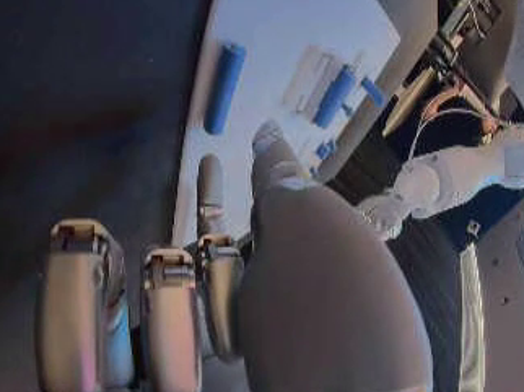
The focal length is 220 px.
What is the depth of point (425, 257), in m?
1.658
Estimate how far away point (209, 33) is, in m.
0.102
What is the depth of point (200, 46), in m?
0.108
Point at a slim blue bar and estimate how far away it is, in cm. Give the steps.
Location: (225, 85)
Edge pixels: (212, 133), (234, 45)
Size in the image = √((234 − 212)² + (133 − 45)²) = 91 px
Actual size ≈ 4.7 cm
Distance = focal length × actual size ÷ size in the image = 220 × 4.7 ÷ 91 = 11.4 cm
